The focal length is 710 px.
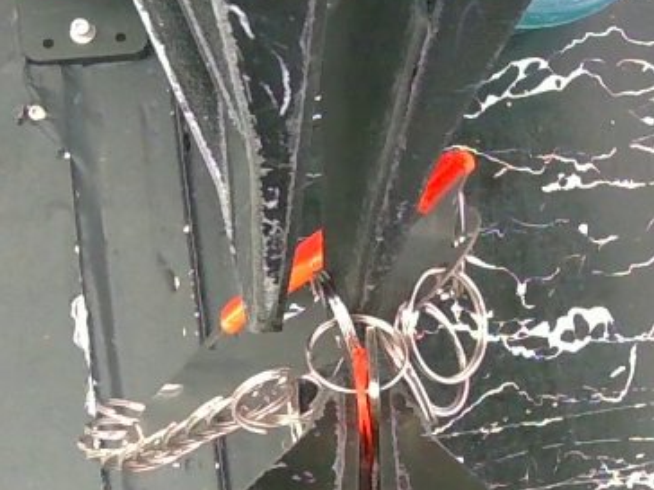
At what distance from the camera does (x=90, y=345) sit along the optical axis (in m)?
0.389

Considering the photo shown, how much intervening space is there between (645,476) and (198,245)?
299mm

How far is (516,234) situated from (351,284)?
1.044ft

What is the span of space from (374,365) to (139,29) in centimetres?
35.8

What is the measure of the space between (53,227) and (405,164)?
33.1 cm

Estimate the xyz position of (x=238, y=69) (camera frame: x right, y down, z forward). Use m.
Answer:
(-0.012, -0.024, 0.098)

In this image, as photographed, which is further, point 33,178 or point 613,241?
point 613,241

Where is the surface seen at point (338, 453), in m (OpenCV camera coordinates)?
(0.002, 0.031, 0.102)

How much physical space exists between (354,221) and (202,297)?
297 millimetres

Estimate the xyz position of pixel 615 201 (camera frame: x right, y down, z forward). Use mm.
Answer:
(184, -28, 439)

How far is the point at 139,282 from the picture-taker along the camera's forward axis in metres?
0.401

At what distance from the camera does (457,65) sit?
10.5cm

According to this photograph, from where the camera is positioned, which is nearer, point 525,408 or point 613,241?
point 525,408

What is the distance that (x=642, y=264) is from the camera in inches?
16.96

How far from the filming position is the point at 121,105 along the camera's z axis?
16.64 inches

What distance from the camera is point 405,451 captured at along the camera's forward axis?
9.9cm

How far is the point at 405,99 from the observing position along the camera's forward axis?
10.7cm

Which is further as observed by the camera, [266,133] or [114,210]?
[114,210]

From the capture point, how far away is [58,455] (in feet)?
1.226

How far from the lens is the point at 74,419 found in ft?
1.242

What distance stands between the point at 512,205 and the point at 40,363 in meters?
0.287

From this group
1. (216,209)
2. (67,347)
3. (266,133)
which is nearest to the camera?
(266,133)

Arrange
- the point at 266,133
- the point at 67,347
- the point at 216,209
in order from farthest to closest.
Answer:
the point at 216,209 > the point at 67,347 > the point at 266,133
